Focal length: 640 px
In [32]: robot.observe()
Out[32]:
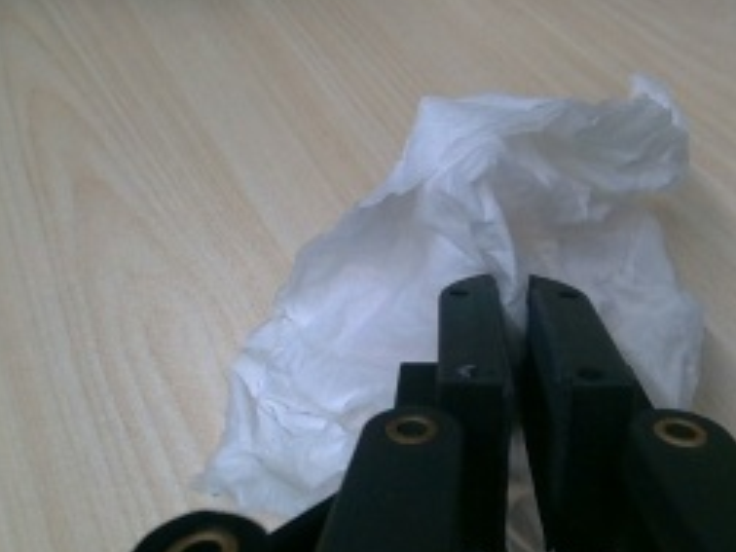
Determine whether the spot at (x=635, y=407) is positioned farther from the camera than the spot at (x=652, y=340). nope
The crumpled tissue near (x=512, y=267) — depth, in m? 0.091 m
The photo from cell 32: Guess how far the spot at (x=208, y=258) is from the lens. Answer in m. 0.166 m
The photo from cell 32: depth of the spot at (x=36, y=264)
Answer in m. 0.179 m
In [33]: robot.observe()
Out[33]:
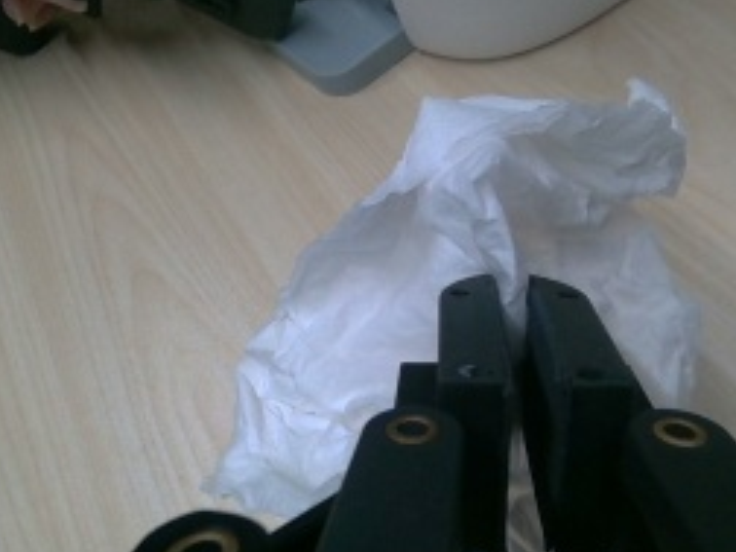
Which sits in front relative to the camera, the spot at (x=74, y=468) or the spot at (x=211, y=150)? the spot at (x=74, y=468)
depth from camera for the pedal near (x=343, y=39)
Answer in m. 0.237 m
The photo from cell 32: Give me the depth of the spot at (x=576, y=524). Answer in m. 0.067 m
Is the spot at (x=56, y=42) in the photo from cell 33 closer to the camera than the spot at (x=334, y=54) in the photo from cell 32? nope
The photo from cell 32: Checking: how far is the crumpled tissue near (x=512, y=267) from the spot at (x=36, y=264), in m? 0.140 m
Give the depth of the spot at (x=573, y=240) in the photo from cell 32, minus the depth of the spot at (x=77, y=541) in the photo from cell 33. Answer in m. -0.088 m
